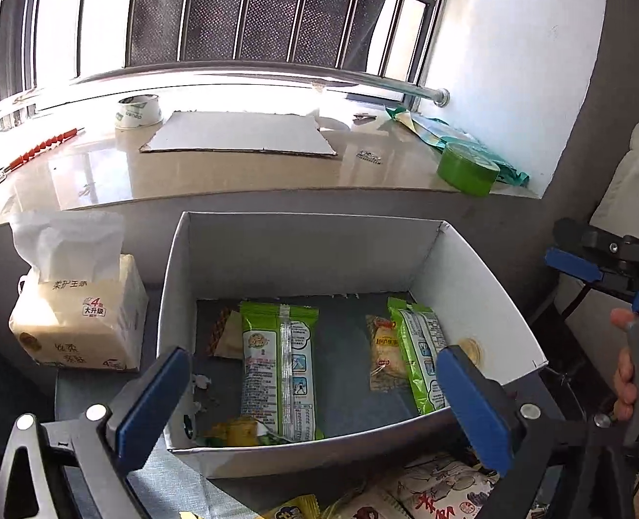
<question>the camera and point (x=301, y=330) more than 50 cm apart?</question>
<answer>No.</answer>
<question>the camera and point (x=160, y=398) more than 20 cm apart?</question>
<answer>No.</answer>
<question>the camera and point (x=289, y=130) more than 20 cm apart?</question>
<answer>Yes.</answer>
<question>the camera and point (x=131, y=151) more than 69 cm apart?</question>
<answer>No.</answer>
<question>the camera and point (x=441, y=134) more than 40 cm apart?</question>
<answer>Yes.</answer>
